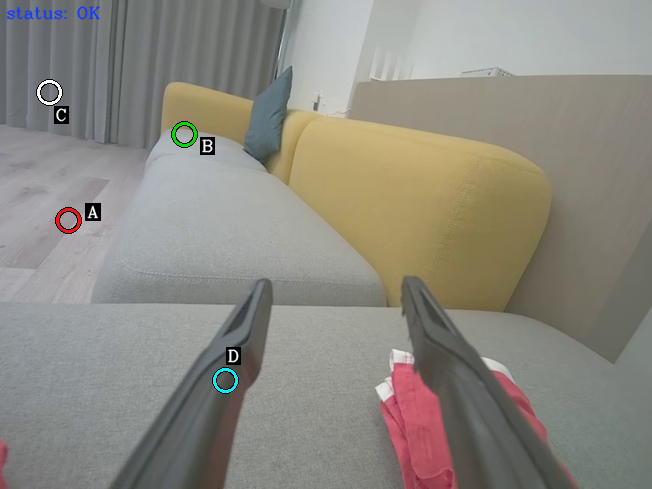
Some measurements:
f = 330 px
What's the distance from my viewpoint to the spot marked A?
1.4 m

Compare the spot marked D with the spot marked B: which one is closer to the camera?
the spot marked D

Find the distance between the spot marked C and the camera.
2.8 m

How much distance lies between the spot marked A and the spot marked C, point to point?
2.3 m

